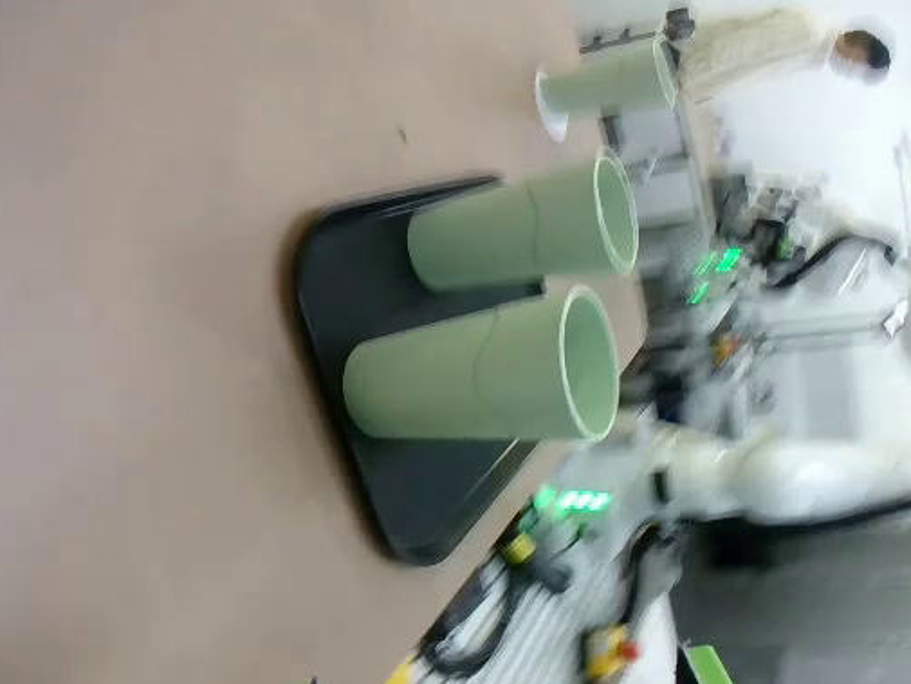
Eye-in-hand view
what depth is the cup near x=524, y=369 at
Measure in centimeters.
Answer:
Roughly 32.4 centimeters
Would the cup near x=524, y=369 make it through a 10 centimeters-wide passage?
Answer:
Yes
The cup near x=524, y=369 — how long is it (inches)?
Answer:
Roughly 6.4 inches
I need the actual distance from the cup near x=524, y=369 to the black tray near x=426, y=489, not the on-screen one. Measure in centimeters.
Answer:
Roughly 18.1 centimeters
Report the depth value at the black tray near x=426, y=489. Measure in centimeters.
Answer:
Roughly 47.5 centimeters
